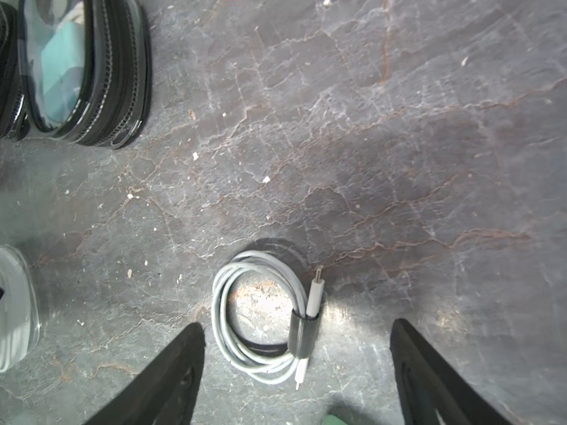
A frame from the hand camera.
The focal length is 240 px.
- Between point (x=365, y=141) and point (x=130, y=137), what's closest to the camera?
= point (x=365, y=141)
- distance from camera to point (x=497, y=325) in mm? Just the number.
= 106
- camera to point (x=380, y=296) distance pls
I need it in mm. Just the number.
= 124
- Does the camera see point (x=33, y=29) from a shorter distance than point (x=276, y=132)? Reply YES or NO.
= NO
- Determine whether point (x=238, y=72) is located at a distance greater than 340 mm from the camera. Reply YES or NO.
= NO
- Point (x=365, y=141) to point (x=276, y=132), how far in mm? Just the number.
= 50
